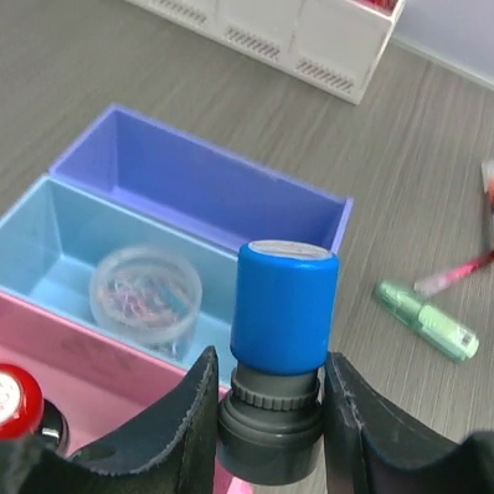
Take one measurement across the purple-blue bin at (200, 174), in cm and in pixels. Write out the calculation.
Real size ≈ 16.9 cm
Edges: (78, 140), (340, 246)
Size in the image = √((340 - 78)² + (246 - 140)²) = 283 px
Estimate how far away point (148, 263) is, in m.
0.277
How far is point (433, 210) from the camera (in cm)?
44.1
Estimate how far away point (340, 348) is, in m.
0.341
